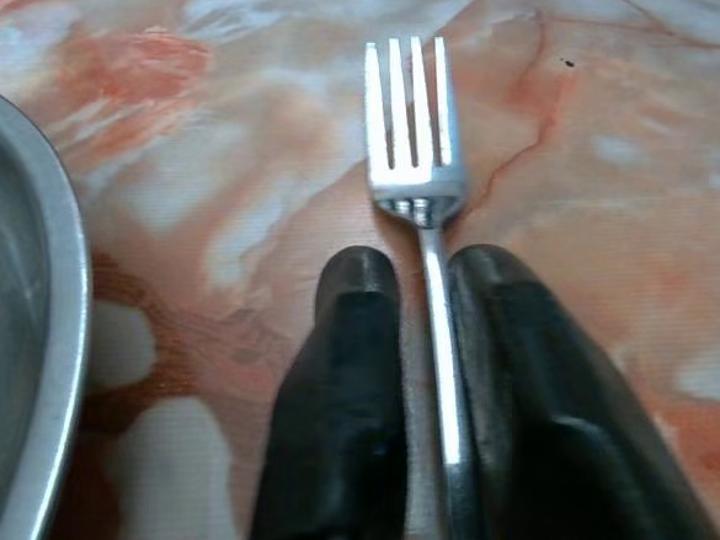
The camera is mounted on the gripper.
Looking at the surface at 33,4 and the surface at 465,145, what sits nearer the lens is the surface at 465,145.
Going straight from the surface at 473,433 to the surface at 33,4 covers 21.0 centimeters.
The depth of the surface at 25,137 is 9.2 centimeters.
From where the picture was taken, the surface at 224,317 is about 10.7 centimeters away.
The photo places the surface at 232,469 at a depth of 9.0 centimeters.
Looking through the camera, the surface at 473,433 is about 9.0 centimeters away.
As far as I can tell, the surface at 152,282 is 11.2 centimeters from the camera.
